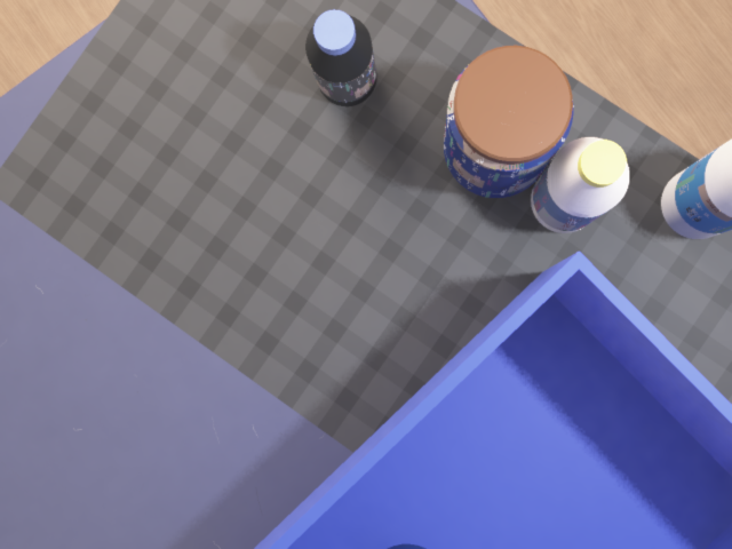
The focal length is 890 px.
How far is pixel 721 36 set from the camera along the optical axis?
1521mm

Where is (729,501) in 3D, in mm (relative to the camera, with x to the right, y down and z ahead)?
(296, 185, 725)

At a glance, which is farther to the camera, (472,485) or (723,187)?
(472,485)

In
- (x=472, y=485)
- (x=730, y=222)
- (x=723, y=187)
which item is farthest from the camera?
(x=472, y=485)

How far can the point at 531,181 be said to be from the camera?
2.338 feet

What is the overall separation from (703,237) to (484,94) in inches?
9.64

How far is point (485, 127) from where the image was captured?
0.617 metres

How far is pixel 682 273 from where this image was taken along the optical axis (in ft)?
2.441

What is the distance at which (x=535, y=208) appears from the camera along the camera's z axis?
73.7 centimetres

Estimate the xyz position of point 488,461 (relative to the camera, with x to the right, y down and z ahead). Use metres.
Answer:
(0.102, 0.156, 0.739)

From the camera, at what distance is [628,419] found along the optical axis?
735 millimetres

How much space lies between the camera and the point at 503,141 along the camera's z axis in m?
0.615

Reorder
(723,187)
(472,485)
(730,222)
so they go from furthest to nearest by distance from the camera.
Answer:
(472,485) > (730,222) > (723,187)

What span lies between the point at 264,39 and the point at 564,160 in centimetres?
30.2

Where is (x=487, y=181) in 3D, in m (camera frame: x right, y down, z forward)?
(0.094, -0.072, 0.683)

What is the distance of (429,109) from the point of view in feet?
2.517

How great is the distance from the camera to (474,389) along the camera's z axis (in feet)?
2.442

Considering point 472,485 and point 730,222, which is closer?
point 730,222

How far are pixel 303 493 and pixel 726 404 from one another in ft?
1.153

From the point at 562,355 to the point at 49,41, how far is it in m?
1.222

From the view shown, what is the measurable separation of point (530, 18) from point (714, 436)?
105.4 cm

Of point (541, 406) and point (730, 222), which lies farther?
point (541, 406)

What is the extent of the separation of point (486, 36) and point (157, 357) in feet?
1.305
